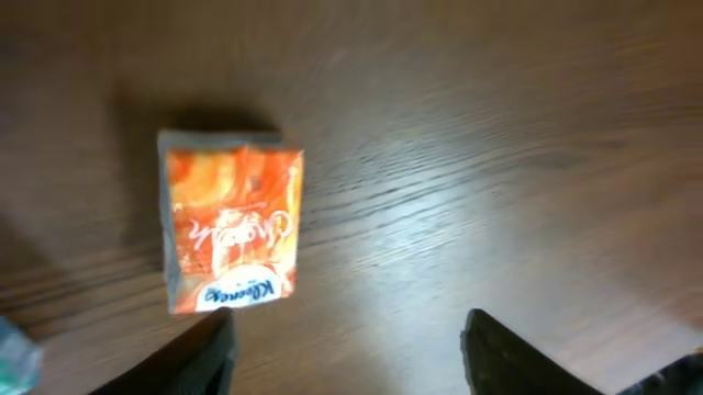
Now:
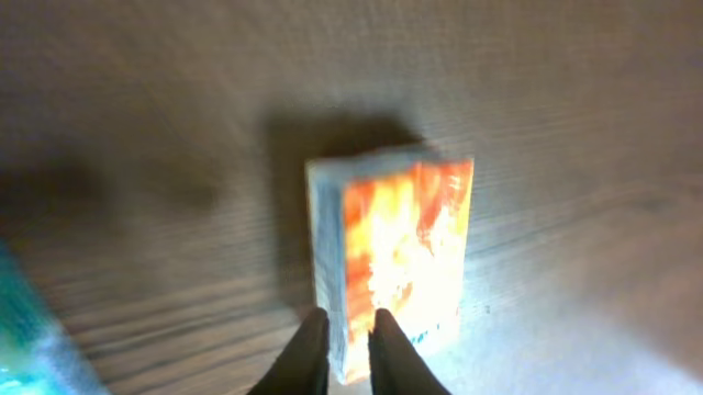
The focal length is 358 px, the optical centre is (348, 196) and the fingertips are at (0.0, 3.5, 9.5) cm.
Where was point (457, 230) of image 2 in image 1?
[286, 206]
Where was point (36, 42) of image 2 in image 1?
out of view
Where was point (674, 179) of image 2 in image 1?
[580, 137]
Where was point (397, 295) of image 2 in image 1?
[221, 249]
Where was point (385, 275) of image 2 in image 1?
[207, 229]
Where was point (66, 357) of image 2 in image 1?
out of view
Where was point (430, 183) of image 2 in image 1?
[255, 163]
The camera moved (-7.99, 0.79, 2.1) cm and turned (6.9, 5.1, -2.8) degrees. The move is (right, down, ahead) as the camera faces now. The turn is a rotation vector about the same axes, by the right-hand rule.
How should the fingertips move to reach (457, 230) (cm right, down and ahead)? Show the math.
Same point in image 1: (286, 206)
Lens distortion: small
Corrected for the turn = (286, 206) rotated by (-6.9, -5.1, 2.8) degrees = (250, 246)
Shift in x = 250 - 457 = -207 px
Pixels from centre = 250 - 348 = -98 px
Depth = (focal length · move right - pixels from centre · move ahead) / shift = (358 · (-7.99) - (-98) · 2.1) / (-207) = (-2860.42 - (-205.8)) / (-207) = -2654.62 / (-207) = 12.8 cm
Right of the camera = (x - centre x) · depth / focal length = (457 - 348) · 12.8 / 358 = 3.9 cm
Down from the camera = (y - centre y) · depth / focal length = (230 - 196) · 12.8 / 358 = 1.2 cm
Offset = (right, down, depth) - fingertips = (3.9, 1.2, 12.8) - (0.0, 3.5, 9.5) = (3.9, -2.3, 3.3) cm
Would the fingertips close on that exact spot? no
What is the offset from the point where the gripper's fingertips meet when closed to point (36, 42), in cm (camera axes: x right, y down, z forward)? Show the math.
Same point in image 1: out of view, so can't triangulate
Estimated depth ≈ 8.1 cm
Right of the camera = (x - centre x) · depth / focal length = (36 - 348) · 8.1 / 358 = -7.1 cm
Down from the camera = (y - centre y) · depth / focal length = (42 - 196) · 8.1 / 358 = -3.5 cm
Offset = (right, down, depth) - fingertips = (-7.1, -3.5, 8.1) - (0.0, 3.5, 9.5) = (-7.1, -7.0, -1.4) cm
Would the fingertips close on that exact spot? no
